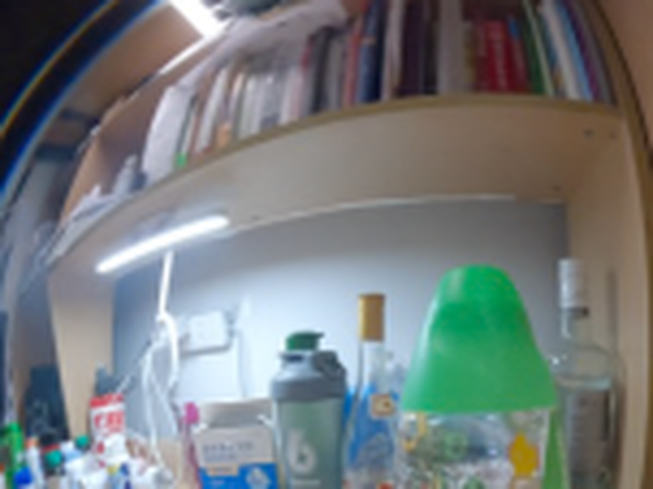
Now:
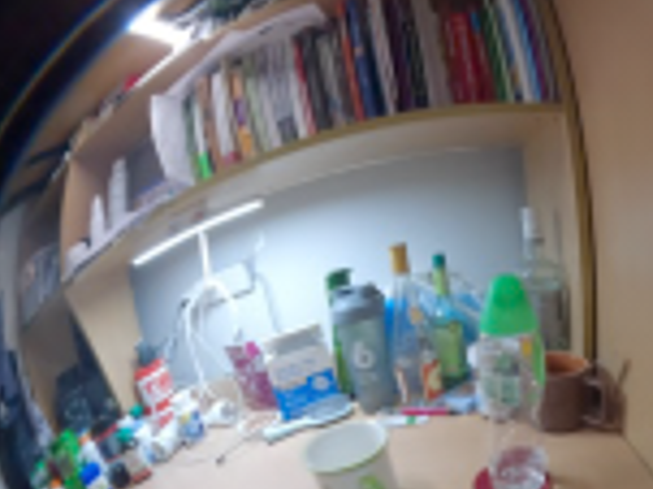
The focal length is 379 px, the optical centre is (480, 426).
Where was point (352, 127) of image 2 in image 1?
[337, 114]
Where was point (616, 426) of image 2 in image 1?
out of view
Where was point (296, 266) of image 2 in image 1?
[277, 329]
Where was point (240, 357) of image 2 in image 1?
[179, 418]
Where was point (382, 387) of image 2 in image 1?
out of view
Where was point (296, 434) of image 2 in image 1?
out of view
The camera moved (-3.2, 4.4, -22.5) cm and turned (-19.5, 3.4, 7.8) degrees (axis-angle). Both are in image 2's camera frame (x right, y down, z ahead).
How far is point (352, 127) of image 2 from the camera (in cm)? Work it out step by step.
In image 1: (337, 114)
Lens distortion: too large to triangulate
Estimated depth ≈ 35.0 cm
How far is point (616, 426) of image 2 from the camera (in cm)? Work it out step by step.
In image 1: out of view, so can't triangulate
Estimated depth ≈ 51.8 cm
